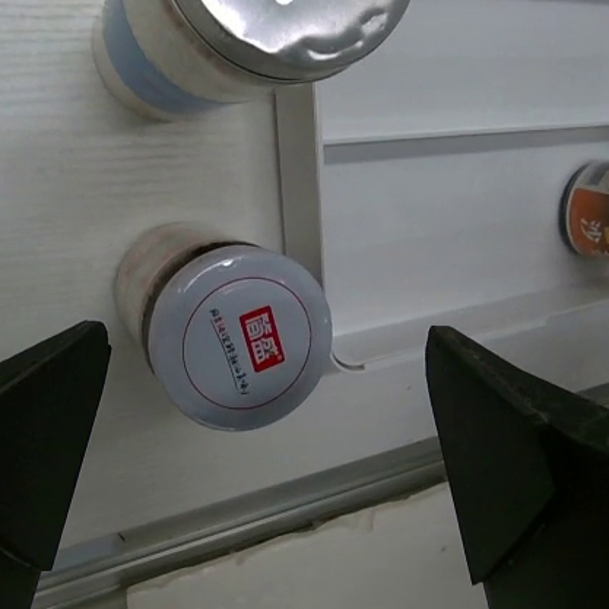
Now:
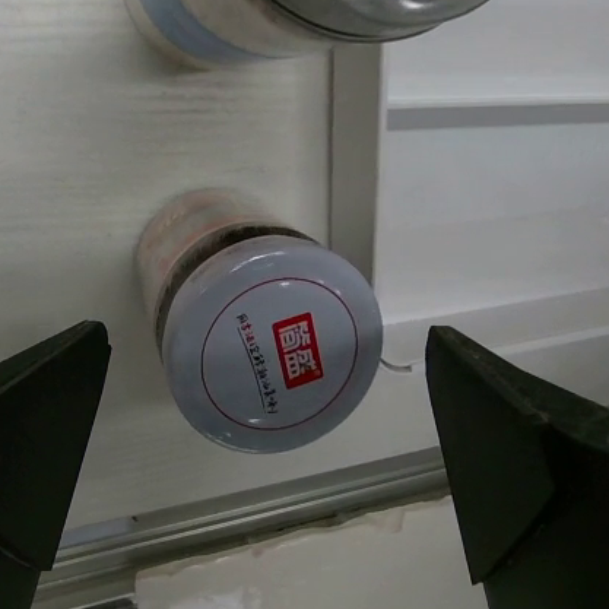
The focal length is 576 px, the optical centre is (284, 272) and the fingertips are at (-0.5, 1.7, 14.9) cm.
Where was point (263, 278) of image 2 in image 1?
[229, 278]
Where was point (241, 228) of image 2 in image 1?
[208, 243]
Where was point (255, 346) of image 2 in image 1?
[226, 336]
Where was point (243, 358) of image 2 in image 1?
[217, 347]
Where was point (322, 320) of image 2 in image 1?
[280, 312]
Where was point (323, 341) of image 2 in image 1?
[282, 329]
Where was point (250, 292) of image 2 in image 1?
[219, 290]
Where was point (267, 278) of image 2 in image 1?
[233, 277]
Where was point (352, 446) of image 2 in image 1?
[320, 451]
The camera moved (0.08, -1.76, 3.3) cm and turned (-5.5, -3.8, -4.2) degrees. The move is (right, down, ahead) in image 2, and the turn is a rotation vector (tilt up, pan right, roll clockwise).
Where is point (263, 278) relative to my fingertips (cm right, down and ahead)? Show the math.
Match in image 1: (229, 278)
Lens distortion: small
Without the rotation = (229, 278) rotated by (5.5, 3.8, 4.2) degrees = (269, 220)
Disparity in y = 220 − 278 = -58 px
Pixels from centre = 220 − 272 = -52 px
Depth = (focal length × move down − pixels from centre × move ahead) ÷ disparity = (576 × (-1.76) − (-52) × 3.3) ÷ (-58) = (-1013.76 − (-171.6)) ÷ (-58) = -842.16 ÷ (-58) = 14.5 cm
Right of the camera = (x − centre x) × depth ÷ focal length = (263 − 284) × 14.5 ÷ 576 = -0.5 cm
Down from the camera = (y − centre y) × depth ÷ focal length = (278 − 272) × 14.5 ÷ 576 = 0.2 cm
Offset = (right, down, depth) − fingertips = (-0.5, 0.2, 14.5) − (-0.5, 1.7, 14.9) = (0.0, -1.5, -0.4) cm
Between the fingers? maybe
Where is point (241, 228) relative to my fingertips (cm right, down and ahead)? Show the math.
Match in image 1: (208, 243)
Lens distortion: small
Without the rotation = (208, 243) rotated by (5.5, 3.8, 4.2) degrees = (250, 183)
Disparity in y = 183 − 228 = -45 px
Pixels from centre = 183 − 272 = -89 px
Depth = (focal length × move down − pixels from centre × move ahead) ÷ disparity = (576 × (-1.76) − (-89) × 3.3) ÷ (-45) = (-1013.76 − (-293.7)) ÷ (-45) = -720.06 ÷ (-45) = 16.0 cm
Right of the camera = (x − centre x) × depth ÷ focal length = (241 − 284) × 16.0 ÷ 576 = -1.2 cm
Down from the camera = (y − centre y) × depth ÷ focal length = (228 − 272) × 16.0 ÷ 576 = -1.2 cm
Offset = (right, down, depth) − fingertips = (-1.2, -1.2, 16.0) − (-0.5, 1.7, 14.9) = (-0.7, -2.9, 1.1) cm
Between the fingers? no
